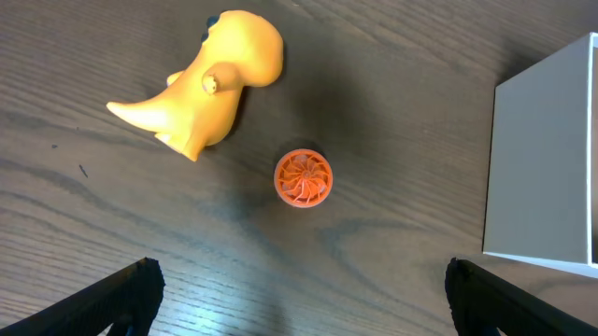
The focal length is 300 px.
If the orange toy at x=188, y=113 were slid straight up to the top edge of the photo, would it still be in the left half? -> yes
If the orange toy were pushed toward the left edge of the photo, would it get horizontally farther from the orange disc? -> yes
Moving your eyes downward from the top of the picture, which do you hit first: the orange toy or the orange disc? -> the orange toy
